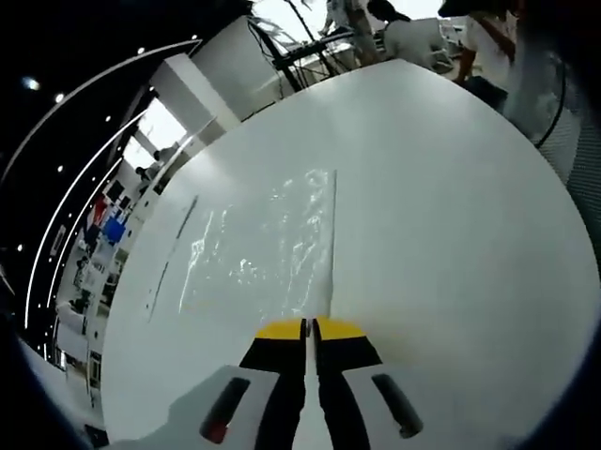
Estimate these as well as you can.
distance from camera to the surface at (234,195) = 0.31m.
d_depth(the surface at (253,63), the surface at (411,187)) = 3.01m.
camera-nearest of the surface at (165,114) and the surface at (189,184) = The surface at (189,184).
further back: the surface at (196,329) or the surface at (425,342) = The surface at (196,329).
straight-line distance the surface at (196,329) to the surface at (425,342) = 0.22m.
